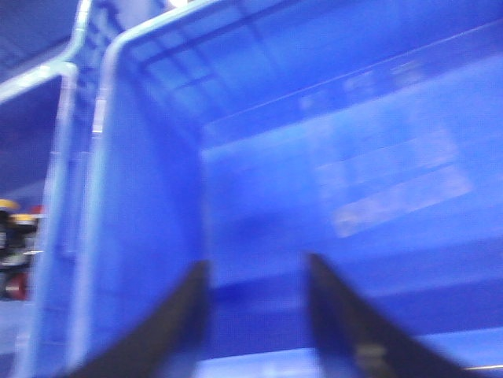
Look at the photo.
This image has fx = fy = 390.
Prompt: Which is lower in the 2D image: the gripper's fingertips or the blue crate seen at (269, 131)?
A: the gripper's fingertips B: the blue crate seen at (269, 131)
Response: A

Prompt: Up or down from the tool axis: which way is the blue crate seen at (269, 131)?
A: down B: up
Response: A

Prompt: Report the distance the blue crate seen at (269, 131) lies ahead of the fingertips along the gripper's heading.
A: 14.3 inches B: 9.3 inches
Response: A

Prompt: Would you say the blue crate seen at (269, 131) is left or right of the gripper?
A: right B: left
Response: A

